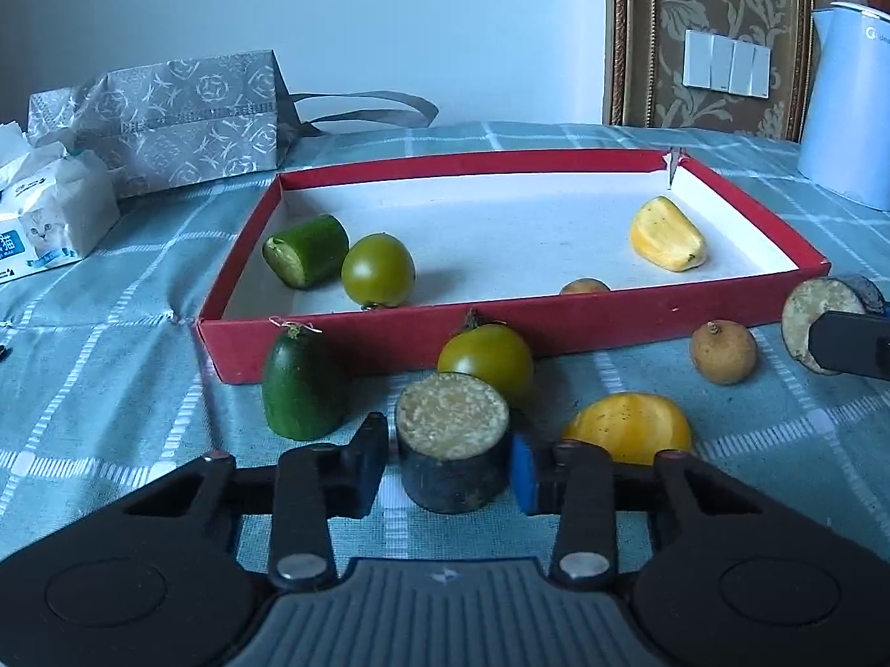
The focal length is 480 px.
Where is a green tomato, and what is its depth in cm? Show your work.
Position in the image: (489, 354)
Opposite edges: (450, 337), (532, 373)
Apparent size = √((532 - 450)² + (373 - 337)²) = 90 px
Real size ≈ 3.2 cm
Distance = focal length · real size / apparent size = 480 · 3.2 / 90 = 17.1 cm
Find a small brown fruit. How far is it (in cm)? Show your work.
Position in the image: (585, 286)
Opposite edges: (562, 287), (605, 284)
Apparent size = √((605 - 562)² + (287 - 284)²) = 43 px
Real size ≈ 1.9 cm
Distance = focal length · real size / apparent size = 480 · 1.9 / 43 = 21.2 cm
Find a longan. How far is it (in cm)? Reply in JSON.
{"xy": [724, 351], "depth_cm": 17.5}
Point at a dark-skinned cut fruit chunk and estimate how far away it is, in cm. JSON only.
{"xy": [453, 441], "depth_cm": 12.8}
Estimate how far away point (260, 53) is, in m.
0.368
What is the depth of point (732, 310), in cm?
20.3
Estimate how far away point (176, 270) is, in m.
0.280
